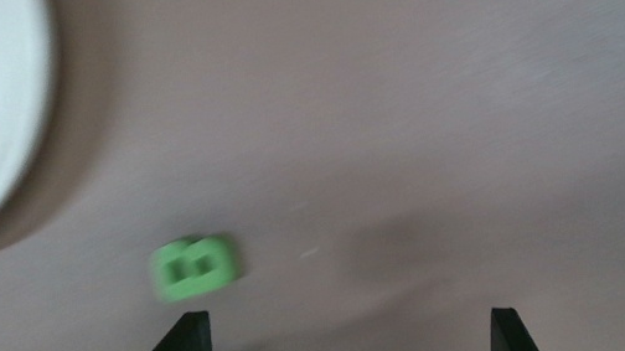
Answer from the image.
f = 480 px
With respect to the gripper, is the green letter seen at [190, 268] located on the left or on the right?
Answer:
left
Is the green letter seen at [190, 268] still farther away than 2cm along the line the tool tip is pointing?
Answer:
yes
